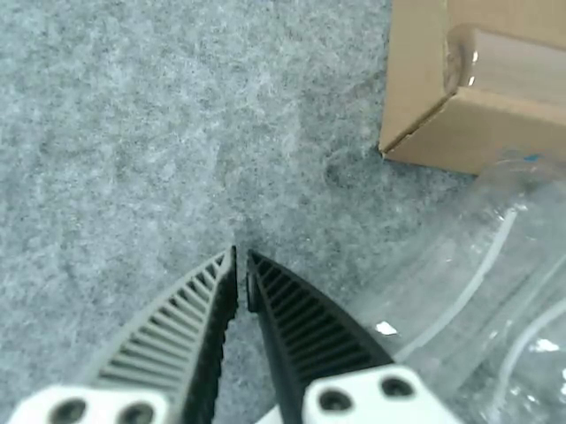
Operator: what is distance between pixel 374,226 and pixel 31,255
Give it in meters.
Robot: Around 0.139 meters.
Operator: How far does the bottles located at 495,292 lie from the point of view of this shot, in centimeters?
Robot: Depth: 15.8 centimeters.
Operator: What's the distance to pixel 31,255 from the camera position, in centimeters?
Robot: About 15.5 centimeters.
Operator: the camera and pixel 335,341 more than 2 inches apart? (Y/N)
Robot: Y
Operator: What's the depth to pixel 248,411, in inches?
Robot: About 5.9 inches from the camera.
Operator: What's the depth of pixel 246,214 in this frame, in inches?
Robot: That's 6.6 inches.
